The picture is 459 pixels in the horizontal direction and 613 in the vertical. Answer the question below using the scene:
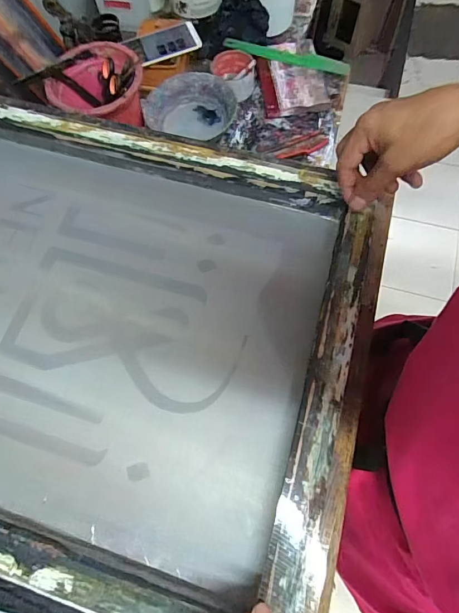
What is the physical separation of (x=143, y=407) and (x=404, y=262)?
1.335 meters

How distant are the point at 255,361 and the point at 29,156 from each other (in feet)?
1.327

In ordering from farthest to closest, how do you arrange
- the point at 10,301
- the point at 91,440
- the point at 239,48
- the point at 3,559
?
the point at 239,48 → the point at 10,301 → the point at 91,440 → the point at 3,559

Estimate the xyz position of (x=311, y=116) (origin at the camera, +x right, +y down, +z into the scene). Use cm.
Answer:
(14.9, -35.3, 69.6)

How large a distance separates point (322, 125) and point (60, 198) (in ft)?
1.602

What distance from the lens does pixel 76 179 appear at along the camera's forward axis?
480 mm

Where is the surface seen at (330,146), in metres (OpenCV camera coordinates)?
(0.177, -0.284, 0.671)

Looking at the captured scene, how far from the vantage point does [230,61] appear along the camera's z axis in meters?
0.708

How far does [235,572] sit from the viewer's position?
347 mm

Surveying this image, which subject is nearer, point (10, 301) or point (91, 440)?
point (91, 440)

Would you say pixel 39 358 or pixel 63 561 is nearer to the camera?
pixel 63 561

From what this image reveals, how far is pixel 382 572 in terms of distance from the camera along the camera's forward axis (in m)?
0.427

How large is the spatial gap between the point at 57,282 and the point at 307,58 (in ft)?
2.054

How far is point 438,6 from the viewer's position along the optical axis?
5.854 ft

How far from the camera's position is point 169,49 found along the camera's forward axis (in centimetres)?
69.4

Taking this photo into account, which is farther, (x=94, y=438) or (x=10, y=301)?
(x=10, y=301)

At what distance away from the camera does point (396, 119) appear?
1.107ft

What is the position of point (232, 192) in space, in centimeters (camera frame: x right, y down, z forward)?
(0.2, -14.3, 46.6)

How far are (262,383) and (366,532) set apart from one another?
0.216 m

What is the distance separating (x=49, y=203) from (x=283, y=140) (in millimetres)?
420

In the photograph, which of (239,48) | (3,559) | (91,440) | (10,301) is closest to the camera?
(3,559)

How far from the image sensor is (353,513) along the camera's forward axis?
0.463 meters

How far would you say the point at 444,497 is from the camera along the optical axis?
0.259m
